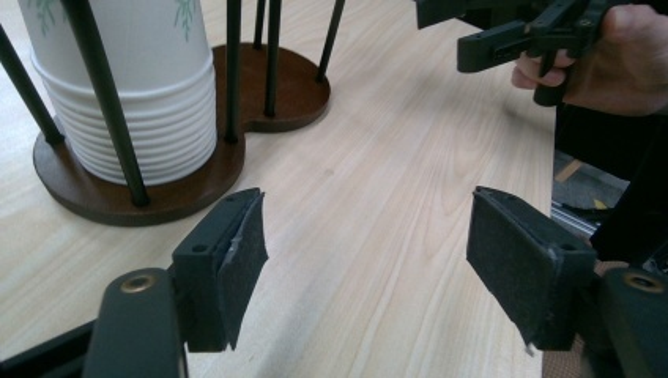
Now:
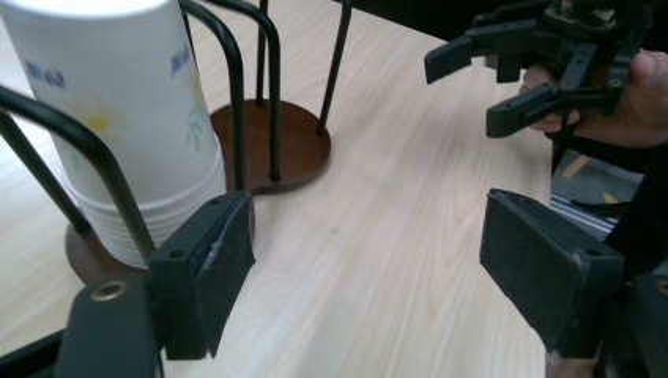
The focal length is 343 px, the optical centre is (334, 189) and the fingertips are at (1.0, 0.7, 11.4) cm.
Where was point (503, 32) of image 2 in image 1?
out of view
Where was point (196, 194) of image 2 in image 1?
[182, 93]
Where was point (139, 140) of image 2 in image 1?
[119, 3]
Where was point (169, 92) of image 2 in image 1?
out of view
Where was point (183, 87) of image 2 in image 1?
out of view
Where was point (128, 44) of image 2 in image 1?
out of view
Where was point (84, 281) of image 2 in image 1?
[54, 195]
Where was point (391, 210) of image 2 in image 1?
[389, 159]
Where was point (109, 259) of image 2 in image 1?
[81, 171]
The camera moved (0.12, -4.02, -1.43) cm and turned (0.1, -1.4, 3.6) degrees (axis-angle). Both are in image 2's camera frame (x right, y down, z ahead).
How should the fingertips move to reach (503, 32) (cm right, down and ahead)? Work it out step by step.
In image 1: out of view, so can't triangulate
Estimated depth ≈ 24.6 cm
Right of the camera ≈ 12.2 cm
Down from the camera ≈ -11.4 cm
From the fingertips = (right, down, depth) − fingertips = (12.2, -11.4, 24.6) − (1.0, 0.7, 11.4) = (11.2, -12.1, 13.2) cm
Between the fingers? no
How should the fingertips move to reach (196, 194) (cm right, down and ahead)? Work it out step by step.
In image 1: (182, 93)
Lens distortion: small
With the camera's turn undone = (182, 93) rotated by (-0.1, 1.4, -3.6) degrees = (186, 104)
Parallax in y = 104 − 194 = -90 px
Pixels from centre = 104 − 189 = -85 px
Depth = (focal length × move down − pixels from centre × move ahead) / parallax = (343 × (-4.02) − (-85) × (-1.43)) / (-90) = (-1378.86 − 121.55) / (-90) = -1500.41 / (-90) = 16.7 cm
Right of the camera = (x − centre x) × depth / focal length = (196 − 334) × 16.7 / 343 = -6.7 cm
Down from the camera = (y − centre y) × depth / focal length = (194 − 189) × 16.7 / 343 = 0.2 cm
From the fingertips = (right, down, depth) − fingertips = (-6.7, 0.2, 16.7) − (1.0, 0.7, 11.4) = (-7.7, -0.5, 5.3) cm
Between the fingers? no
